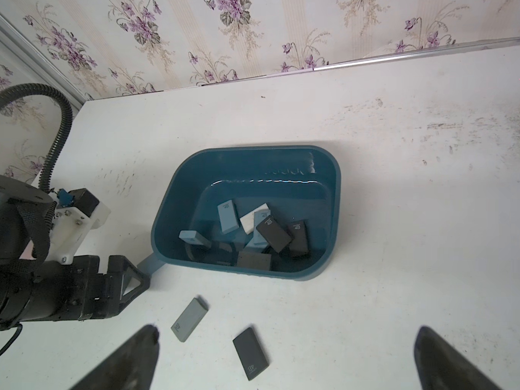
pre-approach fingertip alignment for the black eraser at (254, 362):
3.2 cm to the left; 20.0 cm down.
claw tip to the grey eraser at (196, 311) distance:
28.2 cm.
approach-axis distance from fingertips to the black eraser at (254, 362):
11.8 cm.
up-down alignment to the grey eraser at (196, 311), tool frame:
19.0 cm down.
